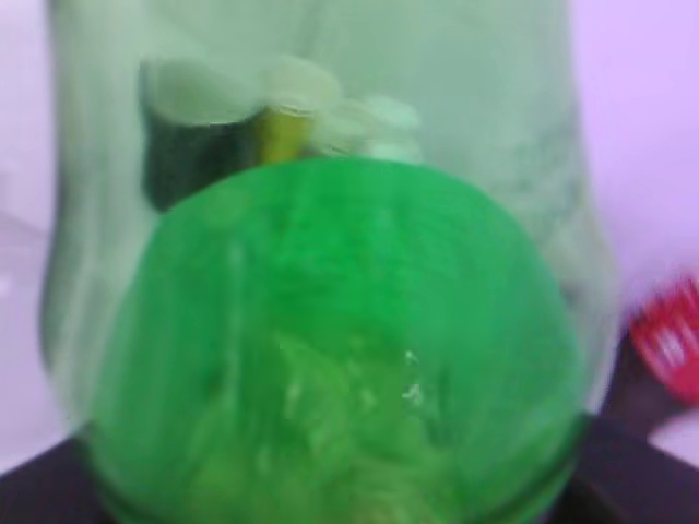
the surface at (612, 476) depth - 6.3 centimetres
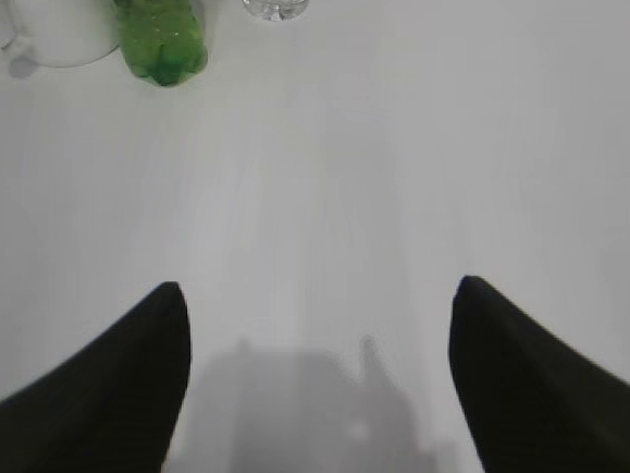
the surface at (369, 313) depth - 29.6 centimetres
